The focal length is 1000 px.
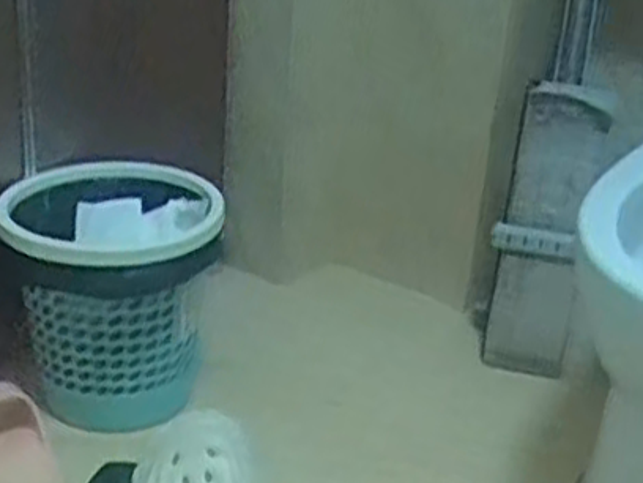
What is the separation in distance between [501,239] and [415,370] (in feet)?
0.703

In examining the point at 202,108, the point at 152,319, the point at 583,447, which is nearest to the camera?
the point at 152,319

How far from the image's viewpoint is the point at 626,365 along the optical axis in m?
1.012

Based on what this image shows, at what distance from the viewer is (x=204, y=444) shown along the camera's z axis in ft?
3.018

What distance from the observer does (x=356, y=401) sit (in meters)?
1.338

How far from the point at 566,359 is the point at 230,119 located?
0.613m

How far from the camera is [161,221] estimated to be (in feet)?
4.141

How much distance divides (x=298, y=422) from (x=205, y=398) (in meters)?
0.125

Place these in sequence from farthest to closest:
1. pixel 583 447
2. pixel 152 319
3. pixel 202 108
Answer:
pixel 202 108 > pixel 583 447 > pixel 152 319

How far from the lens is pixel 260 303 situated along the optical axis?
4.660 ft

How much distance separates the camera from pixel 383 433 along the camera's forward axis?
132.2 centimetres

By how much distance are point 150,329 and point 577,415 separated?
0.568m

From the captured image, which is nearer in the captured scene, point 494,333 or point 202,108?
point 494,333

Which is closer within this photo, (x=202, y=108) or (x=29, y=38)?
(x=29, y=38)

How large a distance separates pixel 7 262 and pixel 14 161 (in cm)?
12.7

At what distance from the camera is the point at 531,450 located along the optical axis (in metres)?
1.310

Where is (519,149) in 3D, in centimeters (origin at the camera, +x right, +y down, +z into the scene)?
(26.5, -12.3, 133.5)

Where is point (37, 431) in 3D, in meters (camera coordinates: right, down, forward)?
(-0.326, 0.217, 1.149)

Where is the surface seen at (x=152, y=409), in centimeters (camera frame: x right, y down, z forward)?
(-20.9, 20.7, 123.7)

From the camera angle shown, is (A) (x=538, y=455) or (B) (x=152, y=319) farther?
(A) (x=538, y=455)

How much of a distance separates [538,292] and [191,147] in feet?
2.160

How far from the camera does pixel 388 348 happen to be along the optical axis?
1.381 meters

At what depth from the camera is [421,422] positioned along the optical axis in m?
1.329
